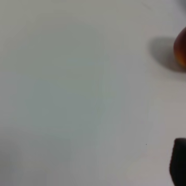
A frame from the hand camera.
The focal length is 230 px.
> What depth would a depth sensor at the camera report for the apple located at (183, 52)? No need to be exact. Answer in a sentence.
The apple located at (183, 52) is at a depth of 393 millimeters.
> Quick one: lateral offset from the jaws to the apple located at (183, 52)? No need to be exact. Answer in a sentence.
Lining my fingers up with the apple located at (183, 52) takes a sideways move of 189 millimeters right.
